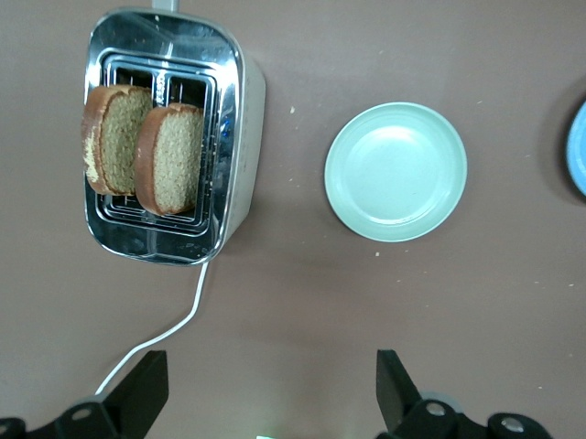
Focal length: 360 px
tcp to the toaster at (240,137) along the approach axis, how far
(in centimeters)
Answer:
That'd be 20.2 cm.
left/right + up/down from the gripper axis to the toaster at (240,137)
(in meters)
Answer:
Shift 0.046 m to the left and 0.131 m up.
